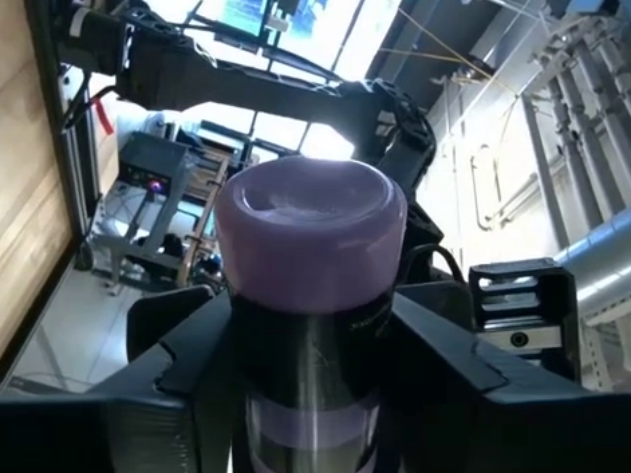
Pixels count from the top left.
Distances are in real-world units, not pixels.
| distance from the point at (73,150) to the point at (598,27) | 377.8 cm |
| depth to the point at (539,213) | 328.9 cm |
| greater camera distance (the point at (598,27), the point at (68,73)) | The point at (598,27) |
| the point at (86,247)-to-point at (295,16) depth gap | 352.7 cm |
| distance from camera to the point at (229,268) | 7.7 cm |
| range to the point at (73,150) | 54.9 cm |
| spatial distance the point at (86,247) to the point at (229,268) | 72.8 cm |
